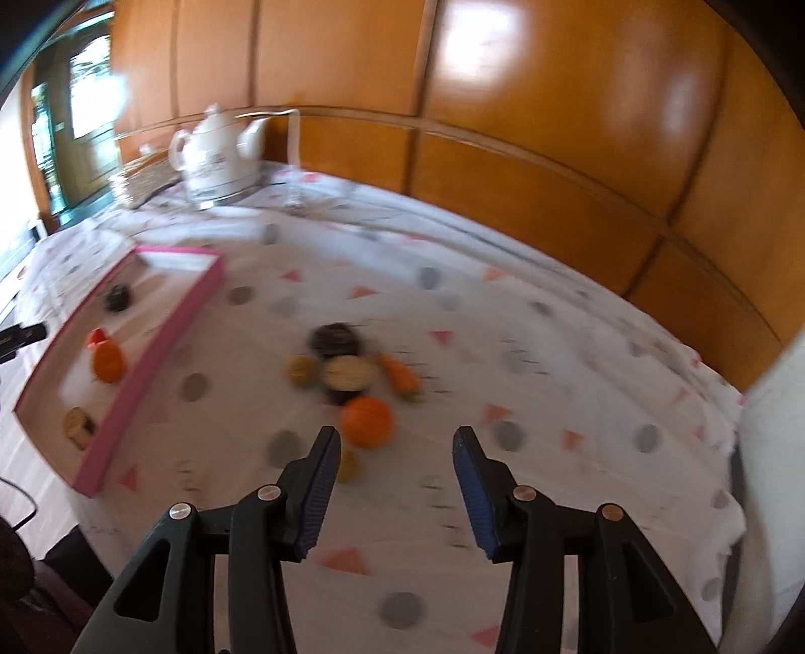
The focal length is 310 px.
To place the dark round fruit near (333, 339) at the pink-rimmed shallow box near (169, 282), the robot would have to move it horizontally to the left in the image.
In this photo, the way the pink-rimmed shallow box near (169, 282) must go, left or right, to reach the orange near (365, 418) is right.
The way the orange near (365, 418) must go, vertically in the frame, to land at the pink-rimmed shallow box near (169, 282) is up.
